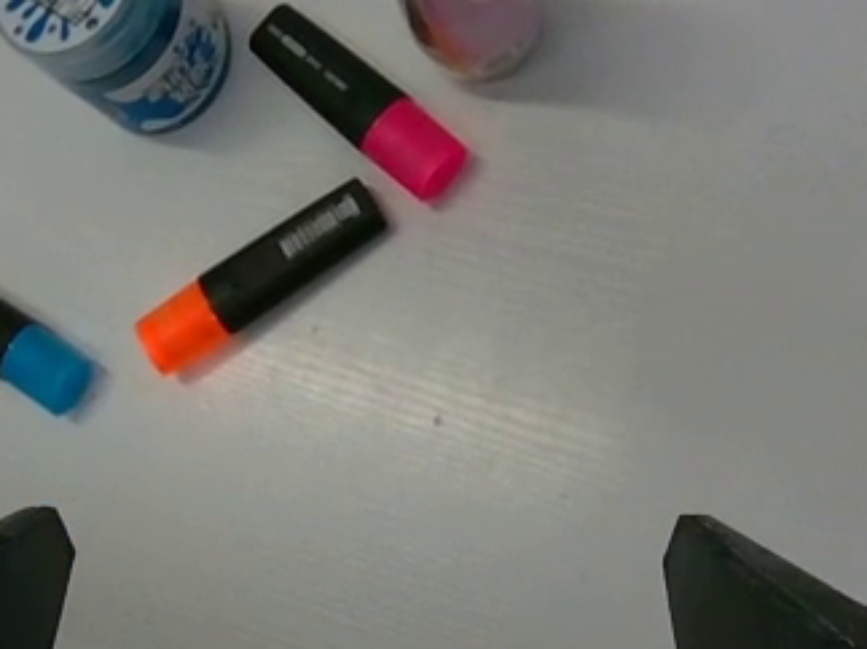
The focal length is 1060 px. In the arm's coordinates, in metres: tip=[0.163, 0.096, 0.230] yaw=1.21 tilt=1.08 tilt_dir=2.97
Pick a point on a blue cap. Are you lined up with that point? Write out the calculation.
Blue cap: pixel (46, 368)
Going straight down, the gripper lands at: (605, 570)
Gap right in the image ~ -0.215 m
Gap up in the image ~ 0.078 m
Image right, in the arm's axes = (cos(yaw), sin(yaw)) = (cos(1.21), sin(1.21)) = (0.353, 0.936)
Image up, in the arm's axes = (-sin(yaw), cos(yaw)) = (-0.936, 0.353)
Move = gap right * image right + gap up * image up = -0.215 * (0.353, 0.936) + 0.078 * (-0.936, 0.353) = (-0.149, -0.174) m
New position = tip + move = (0.163, 0.096) + (-0.149, -0.174) = (0.014, -0.078) m
Length of the move = sqrt((-0.149)**2 + (-0.174)**2) = 0.229 m
Lined up (within 0.02 m)? 0.229 >= 0.02, so no
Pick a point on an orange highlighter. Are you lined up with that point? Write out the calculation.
Orange highlighter: pixel (328, 231)
Going straight down, the gripper lands at: (605, 570)
Gap right in the image ~ -0.096 m
Gap up in the image ~ 0.123 m
Image right, in the arm's axes = (cos(yaw), sin(yaw)) = (cos(1.21), sin(1.21)) = (0.353, 0.936)
Image up, in the arm's axes = (-sin(yaw), cos(yaw)) = (-0.936, 0.353)
Move = gap right * image right + gap up * image up = -0.096 * (0.353, 0.936) + 0.123 * (-0.936, 0.353) = (-0.149, -0.046) m
New position = tip + move = (0.163, 0.096) + (-0.149, -0.046) = (0.014, 0.050) m
Length of the move = sqrt((-0.149)**2 + (-0.046)**2) = 0.156 m
Lined up (within 0.02 m)? 0.156 >= 0.02, so no
